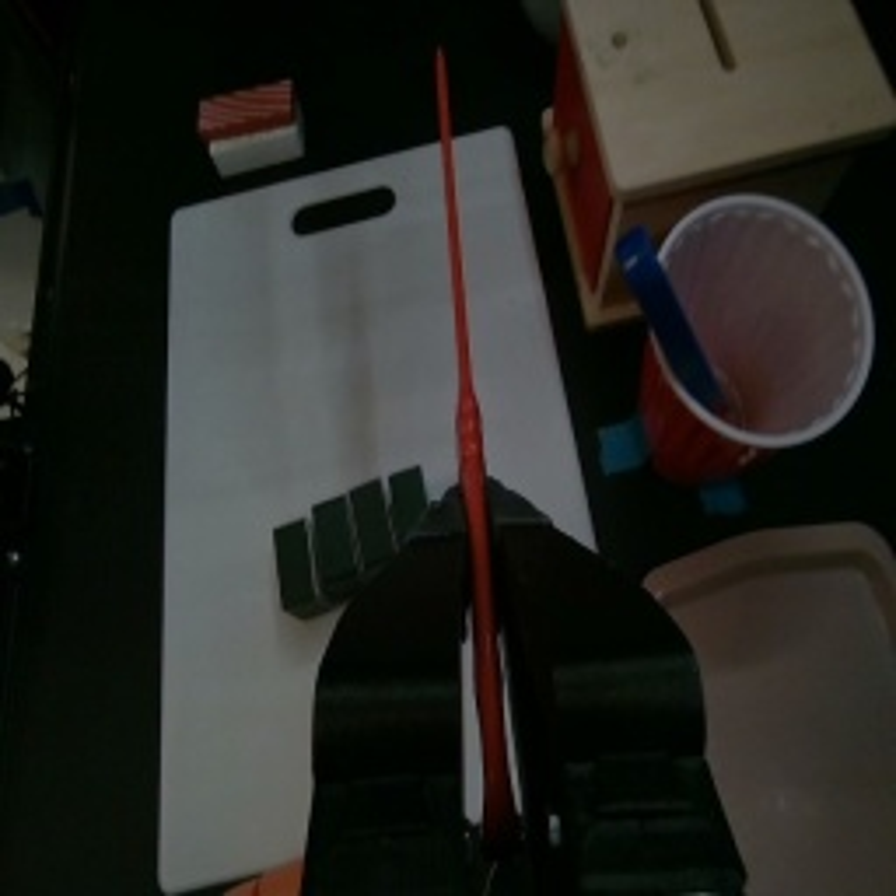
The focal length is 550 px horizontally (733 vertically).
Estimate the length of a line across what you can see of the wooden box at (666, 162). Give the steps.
True span ≈ 18.2 cm
Edge pixels: (547, 162), (845, 162)
Span in the image = 845 − 547 = 298 px
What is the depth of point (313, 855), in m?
0.065
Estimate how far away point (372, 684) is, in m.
0.072
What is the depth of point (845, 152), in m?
0.306
